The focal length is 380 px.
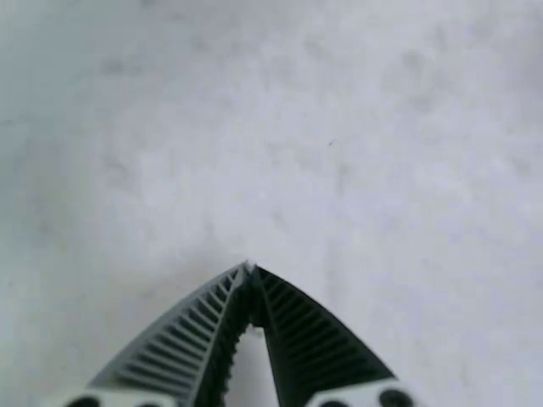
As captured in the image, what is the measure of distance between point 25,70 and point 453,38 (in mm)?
189

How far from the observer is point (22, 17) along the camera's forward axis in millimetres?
187

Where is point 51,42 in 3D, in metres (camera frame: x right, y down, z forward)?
(-0.104, -0.076, 0.182)

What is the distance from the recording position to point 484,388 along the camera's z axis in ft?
0.426

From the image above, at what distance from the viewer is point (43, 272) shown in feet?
0.538

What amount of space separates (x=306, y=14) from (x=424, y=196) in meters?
0.090

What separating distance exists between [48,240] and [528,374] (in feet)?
0.624

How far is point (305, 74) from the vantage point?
0.521ft

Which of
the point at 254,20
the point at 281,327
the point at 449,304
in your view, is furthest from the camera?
the point at 254,20

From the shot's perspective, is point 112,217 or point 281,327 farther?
point 112,217

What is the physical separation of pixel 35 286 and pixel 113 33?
0.118m

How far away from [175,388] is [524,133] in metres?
0.143

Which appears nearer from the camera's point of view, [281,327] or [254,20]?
[281,327]

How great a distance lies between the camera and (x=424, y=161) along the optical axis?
145 mm

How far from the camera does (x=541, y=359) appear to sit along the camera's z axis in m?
0.128

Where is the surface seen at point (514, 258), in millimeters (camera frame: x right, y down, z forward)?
(85, 19, 135)

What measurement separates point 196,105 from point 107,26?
6.1 cm

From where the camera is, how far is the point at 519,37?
0.479 ft

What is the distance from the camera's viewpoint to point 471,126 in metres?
0.144

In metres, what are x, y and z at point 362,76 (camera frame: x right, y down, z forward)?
(0.037, -0.051, 0.154)

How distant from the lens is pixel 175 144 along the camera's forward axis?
6.47 inches

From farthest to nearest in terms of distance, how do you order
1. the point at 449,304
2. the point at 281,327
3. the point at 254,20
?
the point at 254,20, the point at 449,304, the point at 281,327

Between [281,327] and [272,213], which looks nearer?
[281,327]
